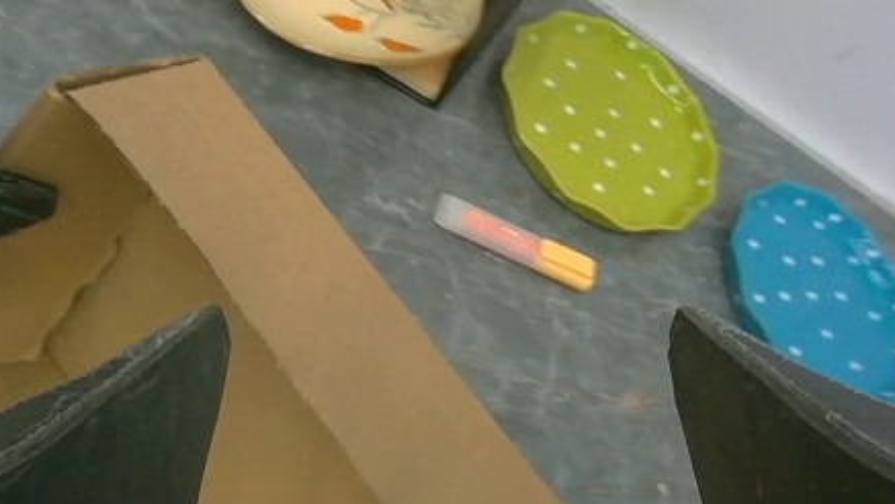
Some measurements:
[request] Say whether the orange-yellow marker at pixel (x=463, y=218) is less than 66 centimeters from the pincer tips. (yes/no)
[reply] yes
